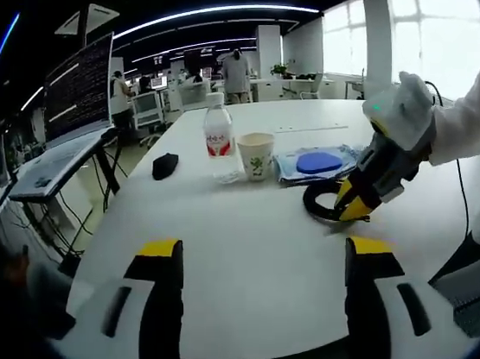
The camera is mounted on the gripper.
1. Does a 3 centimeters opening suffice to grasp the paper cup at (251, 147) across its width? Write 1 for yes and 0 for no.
0
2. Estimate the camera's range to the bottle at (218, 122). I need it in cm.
30.5 centimeters
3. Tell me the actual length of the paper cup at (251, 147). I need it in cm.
9.7 centimeters
